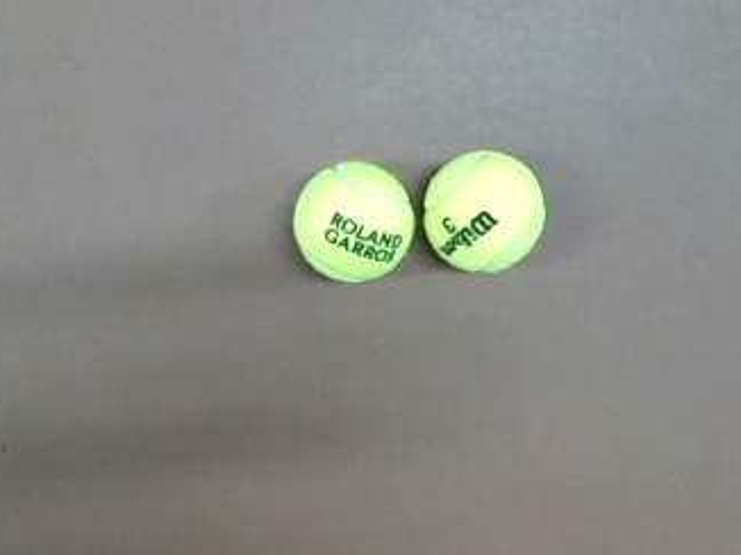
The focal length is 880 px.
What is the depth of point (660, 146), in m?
0.520
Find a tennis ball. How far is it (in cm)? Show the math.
Pixel: (480, 201)
Endpoints: (485, 151), (485, 271)
Size in pixels = 271 - 151 = 120 px
Real size ≈ 6.5 cm
Depth = focal length · real size / size in pixels = 880 · 6.5 / 120 = 47.7 cm
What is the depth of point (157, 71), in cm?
51.0
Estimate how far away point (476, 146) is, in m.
0.521
